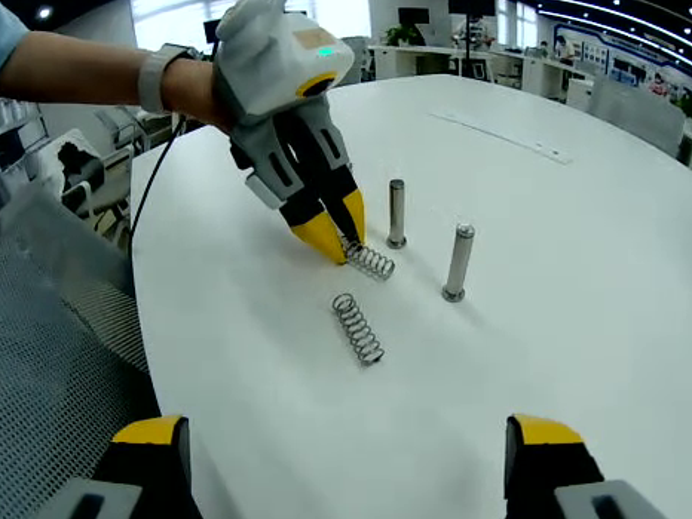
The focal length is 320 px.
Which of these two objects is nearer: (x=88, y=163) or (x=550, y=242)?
(x=550, y=242)

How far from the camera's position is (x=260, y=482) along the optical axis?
0.133 m

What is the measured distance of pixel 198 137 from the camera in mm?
655

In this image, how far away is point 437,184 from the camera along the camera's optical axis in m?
0.351

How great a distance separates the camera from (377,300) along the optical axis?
226mm

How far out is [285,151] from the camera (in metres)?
0.225

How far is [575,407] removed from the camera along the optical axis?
0.141 meters

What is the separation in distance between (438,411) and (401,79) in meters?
1.115

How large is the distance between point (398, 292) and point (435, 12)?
6.079m

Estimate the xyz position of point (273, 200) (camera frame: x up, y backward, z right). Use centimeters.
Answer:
(4.2, -21.7, -5.1)

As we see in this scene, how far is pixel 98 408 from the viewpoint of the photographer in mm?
157

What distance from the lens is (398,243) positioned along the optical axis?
0.878 feet

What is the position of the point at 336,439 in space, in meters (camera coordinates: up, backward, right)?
(-0.098, -0.151, -0.005)

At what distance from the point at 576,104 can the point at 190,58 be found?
104.78 inches

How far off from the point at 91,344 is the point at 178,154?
0.490 meters

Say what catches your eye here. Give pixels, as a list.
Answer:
- mesh chair (2, 398)

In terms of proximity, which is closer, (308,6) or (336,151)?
(336,151)

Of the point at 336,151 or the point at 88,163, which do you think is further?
the point at 88,163
